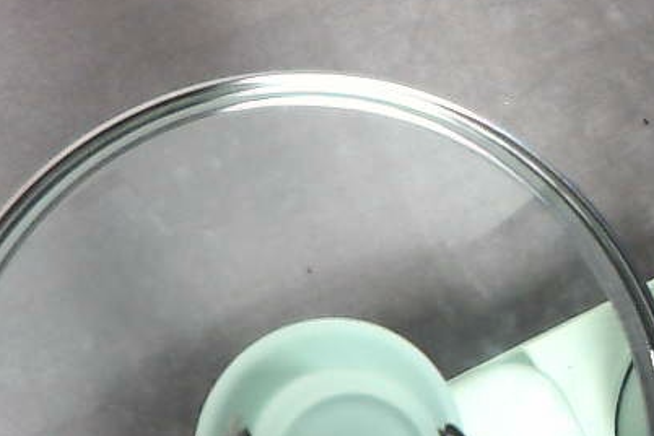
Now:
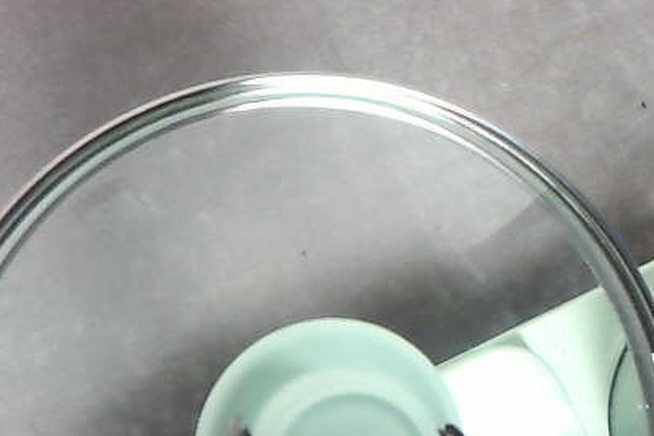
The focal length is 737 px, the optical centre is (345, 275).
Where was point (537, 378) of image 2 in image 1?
[543, 395]
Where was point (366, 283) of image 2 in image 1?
[371, 301]
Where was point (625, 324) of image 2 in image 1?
[630, 347]
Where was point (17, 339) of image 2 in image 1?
[24, 358]
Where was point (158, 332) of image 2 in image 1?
[164, 351]
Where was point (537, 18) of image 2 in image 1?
[539, 36]
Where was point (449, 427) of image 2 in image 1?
on the gripper
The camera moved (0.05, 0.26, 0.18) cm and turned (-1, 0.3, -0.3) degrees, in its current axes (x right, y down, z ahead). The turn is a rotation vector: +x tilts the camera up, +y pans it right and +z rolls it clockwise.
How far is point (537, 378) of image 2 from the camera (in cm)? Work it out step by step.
In image 1: (543, 395)
Lens distortion: small
Without the rotation = (543, 395) rotated by (1, -0.3, 0.3) degrees = (538, 383)
Disparity in y = 383 - 378 = 5 px, too small to triangulate
Depth ~ 30.9 cm
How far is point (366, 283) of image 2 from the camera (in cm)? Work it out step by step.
In image 1: (371, 301)
Lens distortion: small
Without the rotation = (371, 301) rotated by (1, -0.3, 0.3) degrees = (367, 288)
Disparity in y = 288 - 283 = 5 px, too small to triangulate
Depth ~ 40.1 cm
